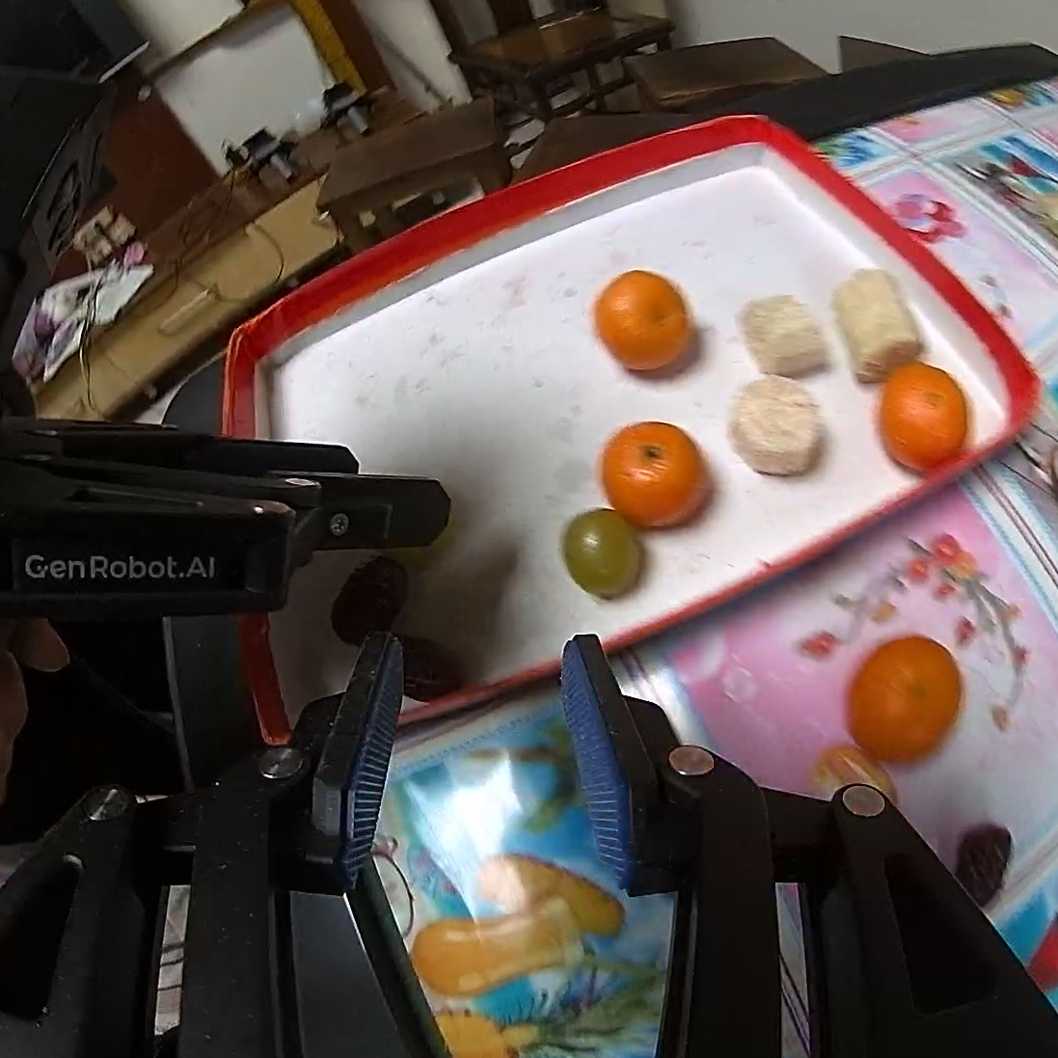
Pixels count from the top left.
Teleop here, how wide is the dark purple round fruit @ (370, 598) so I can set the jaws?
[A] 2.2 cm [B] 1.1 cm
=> A
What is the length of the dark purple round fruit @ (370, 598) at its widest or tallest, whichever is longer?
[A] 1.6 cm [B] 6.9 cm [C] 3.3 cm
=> C
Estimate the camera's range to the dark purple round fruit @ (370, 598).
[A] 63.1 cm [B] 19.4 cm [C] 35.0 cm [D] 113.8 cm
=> B
